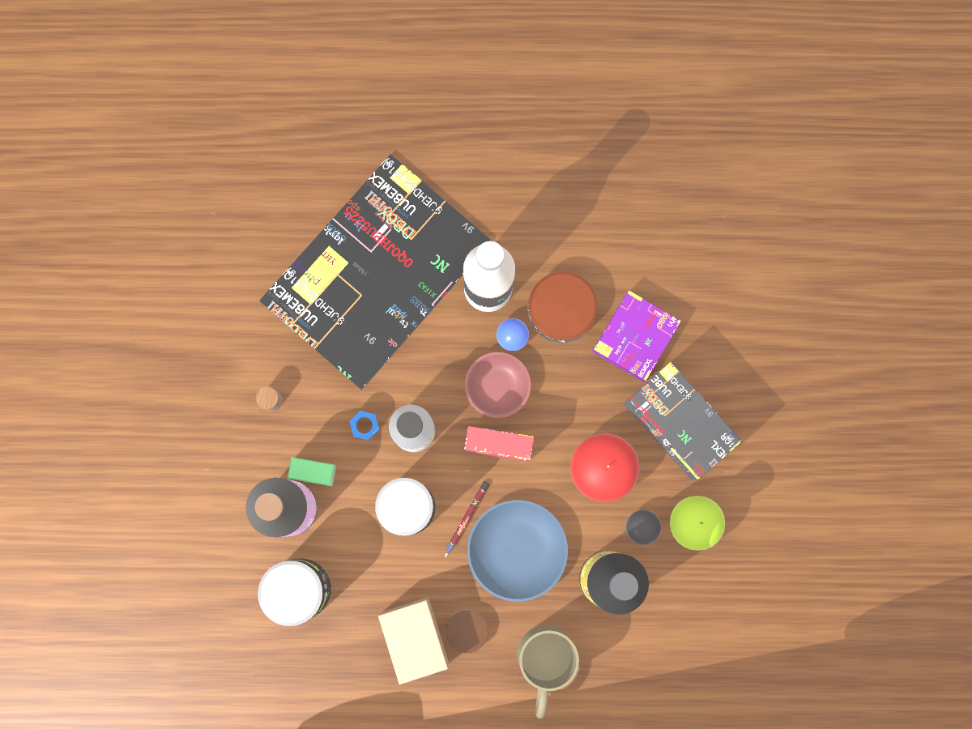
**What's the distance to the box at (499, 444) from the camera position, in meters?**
1.74 m

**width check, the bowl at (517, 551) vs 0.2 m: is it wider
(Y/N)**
N

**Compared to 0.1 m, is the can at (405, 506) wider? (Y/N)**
N

